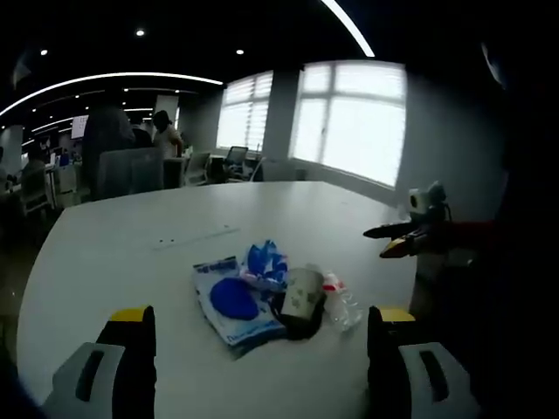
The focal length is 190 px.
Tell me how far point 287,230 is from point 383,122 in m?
2.148

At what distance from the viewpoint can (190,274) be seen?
14.71 inches

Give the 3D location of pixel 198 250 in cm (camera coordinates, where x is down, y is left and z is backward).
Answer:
(8.4, 20.2, -46.0)

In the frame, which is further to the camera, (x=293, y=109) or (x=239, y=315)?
(x=293, y=109)

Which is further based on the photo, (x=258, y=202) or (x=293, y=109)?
(x=293, y=109)

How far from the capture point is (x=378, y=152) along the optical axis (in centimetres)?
194.0

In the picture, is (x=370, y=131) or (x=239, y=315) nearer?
(x=239, y=315)

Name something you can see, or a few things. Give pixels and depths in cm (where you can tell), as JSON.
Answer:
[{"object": "paper cup", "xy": [303, 291], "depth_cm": 31.3}, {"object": "flat blue-and-white packet", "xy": [251, 329], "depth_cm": 26.6}, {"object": "clear plastic bottle", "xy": [341, 301]}, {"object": "blue wipes pack", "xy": [265, 260], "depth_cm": 41.0}, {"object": "white table", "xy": [131, 244], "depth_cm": 42.2}]

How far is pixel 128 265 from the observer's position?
34.7cm

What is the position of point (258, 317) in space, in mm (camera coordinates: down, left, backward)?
(178, 28, -301)

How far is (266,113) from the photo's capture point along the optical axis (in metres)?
3.057

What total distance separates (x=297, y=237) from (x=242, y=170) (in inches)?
99.11

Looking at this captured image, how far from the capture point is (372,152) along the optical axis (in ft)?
6.573

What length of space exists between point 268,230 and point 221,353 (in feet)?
1.356

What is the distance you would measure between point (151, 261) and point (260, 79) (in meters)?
3.903

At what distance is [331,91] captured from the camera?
2.144 m

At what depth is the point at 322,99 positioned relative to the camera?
228.8 cm

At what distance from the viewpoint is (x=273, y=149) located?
3106 mm
